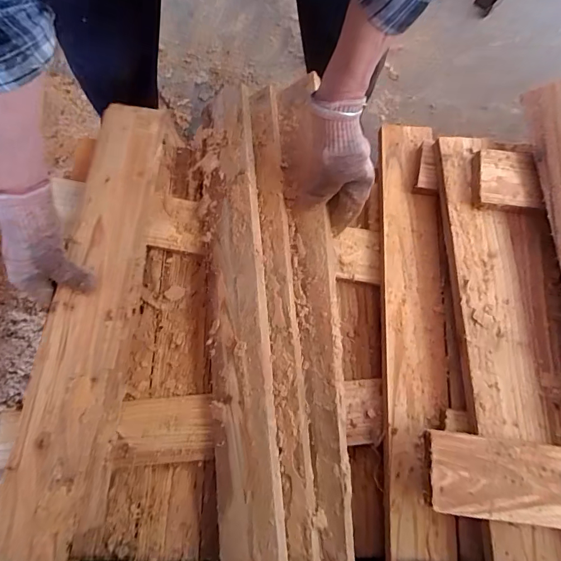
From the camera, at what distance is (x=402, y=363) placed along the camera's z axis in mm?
466

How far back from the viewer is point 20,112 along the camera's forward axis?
0.331 meters

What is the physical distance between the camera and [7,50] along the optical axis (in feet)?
0.950

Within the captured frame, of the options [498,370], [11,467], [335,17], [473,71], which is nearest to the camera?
[11,467]

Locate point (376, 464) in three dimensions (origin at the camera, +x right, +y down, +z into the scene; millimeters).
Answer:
(111, 216, 465)

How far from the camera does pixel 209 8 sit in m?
0.993

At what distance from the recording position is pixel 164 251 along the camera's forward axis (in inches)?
20.16

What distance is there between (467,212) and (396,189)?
9.3cm

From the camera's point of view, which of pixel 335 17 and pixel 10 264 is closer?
pixel 10 264

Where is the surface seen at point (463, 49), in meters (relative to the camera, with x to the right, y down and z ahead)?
(0.477, -0.609, 1.007)

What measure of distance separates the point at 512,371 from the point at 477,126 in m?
0.731

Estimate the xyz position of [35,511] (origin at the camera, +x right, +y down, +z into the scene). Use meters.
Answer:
(-0.241, 0.225, 0.370)

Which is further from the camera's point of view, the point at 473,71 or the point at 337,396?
the point at 473,71

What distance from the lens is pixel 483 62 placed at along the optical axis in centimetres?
101.1

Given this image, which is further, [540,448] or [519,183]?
[519,183]

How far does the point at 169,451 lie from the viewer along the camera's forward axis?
0.444 metres

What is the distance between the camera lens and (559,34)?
105.2cm

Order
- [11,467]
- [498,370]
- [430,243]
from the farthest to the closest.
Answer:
[430,243] > [498,370] > [11,467]

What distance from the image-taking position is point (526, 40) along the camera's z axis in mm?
1043

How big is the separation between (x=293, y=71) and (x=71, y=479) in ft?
3.184

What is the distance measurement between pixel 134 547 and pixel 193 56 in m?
1.024

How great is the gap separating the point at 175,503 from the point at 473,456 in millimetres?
330

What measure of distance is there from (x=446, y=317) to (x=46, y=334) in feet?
1.522
